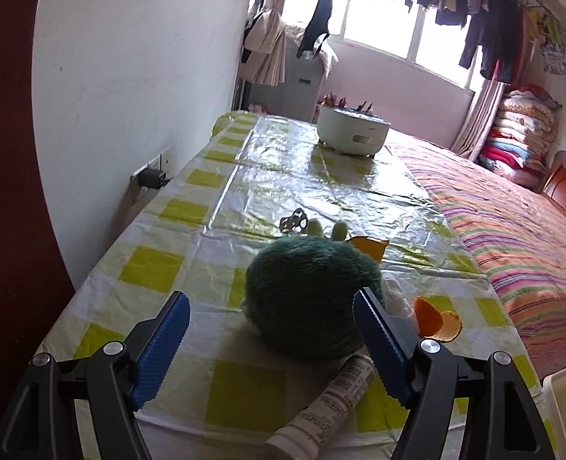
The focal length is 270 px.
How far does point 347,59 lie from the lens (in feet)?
7.157

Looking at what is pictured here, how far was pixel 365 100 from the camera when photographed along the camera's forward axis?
2.397m

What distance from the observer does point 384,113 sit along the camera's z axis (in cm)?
245.0

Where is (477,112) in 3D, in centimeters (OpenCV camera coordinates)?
(209.4, -122.1, 215.8)

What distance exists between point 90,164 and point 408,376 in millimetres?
567

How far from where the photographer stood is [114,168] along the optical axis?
513 millimetres

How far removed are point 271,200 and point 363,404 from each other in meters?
0.315

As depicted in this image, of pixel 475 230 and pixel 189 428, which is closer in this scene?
pixel 189 428

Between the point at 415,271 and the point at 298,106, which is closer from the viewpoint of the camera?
the point at 415,271

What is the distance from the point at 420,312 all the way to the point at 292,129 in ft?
2.414

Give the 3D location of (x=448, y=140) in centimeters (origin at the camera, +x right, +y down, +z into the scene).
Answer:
(184.5, -96.9, 251.6)

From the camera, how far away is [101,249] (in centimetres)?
52.1

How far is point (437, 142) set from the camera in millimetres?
2548

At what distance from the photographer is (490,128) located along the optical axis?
6.867ft

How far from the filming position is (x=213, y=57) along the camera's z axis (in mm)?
937

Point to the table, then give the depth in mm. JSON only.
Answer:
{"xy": [165, 270], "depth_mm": 253}

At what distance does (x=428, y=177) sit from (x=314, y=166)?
450 millimetres

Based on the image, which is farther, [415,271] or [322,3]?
[322,3]
